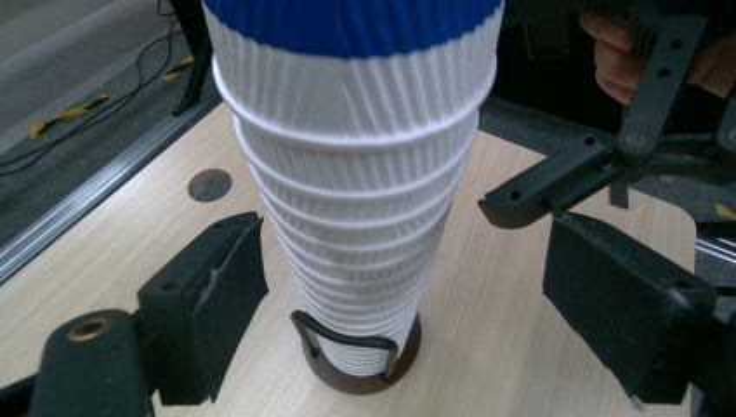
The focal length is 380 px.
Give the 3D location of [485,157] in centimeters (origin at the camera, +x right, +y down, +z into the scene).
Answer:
(15.0, -6.6, 48.3)

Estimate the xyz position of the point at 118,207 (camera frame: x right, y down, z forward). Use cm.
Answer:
(-27.8, -0.1, 41.7)

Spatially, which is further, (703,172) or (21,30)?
(21,30)

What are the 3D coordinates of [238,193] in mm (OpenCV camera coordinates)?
(-150, -18, 436)

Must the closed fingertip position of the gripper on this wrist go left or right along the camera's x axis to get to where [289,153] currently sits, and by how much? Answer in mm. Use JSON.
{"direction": "left", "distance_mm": 30}

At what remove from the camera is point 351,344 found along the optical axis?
218 millimetres

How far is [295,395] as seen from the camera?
1.038 ft

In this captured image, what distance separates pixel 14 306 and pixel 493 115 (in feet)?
4.572

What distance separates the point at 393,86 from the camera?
0.262ft

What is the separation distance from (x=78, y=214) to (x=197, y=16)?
0.816 m

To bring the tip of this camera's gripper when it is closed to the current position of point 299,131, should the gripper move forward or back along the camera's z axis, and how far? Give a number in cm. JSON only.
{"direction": "back", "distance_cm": 2.5}

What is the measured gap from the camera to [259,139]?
3.85 inches

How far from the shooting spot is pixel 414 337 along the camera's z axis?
0.336m

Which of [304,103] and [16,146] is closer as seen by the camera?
[304,103]

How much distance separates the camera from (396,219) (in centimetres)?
11.5

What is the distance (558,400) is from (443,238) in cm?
17.9

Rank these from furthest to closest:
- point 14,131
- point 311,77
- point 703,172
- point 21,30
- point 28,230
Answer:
point 14,131, point 21,30, point 28,230, point 703,172, point 311,77

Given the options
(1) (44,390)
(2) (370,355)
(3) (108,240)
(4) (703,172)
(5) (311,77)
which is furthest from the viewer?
(3) (108,240)

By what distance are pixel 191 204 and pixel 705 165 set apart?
434 mm

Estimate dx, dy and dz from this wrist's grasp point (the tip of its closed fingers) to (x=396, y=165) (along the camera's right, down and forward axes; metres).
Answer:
(-0.002, -0.018, -0.017)

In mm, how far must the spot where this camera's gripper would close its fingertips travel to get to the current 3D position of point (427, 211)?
13

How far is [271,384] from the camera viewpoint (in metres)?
0.320

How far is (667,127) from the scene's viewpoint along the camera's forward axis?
0.115m

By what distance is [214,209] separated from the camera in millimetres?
422

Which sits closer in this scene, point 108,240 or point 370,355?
point 370,355

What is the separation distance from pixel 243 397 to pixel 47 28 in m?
1.610

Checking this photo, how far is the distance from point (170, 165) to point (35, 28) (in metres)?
1.322
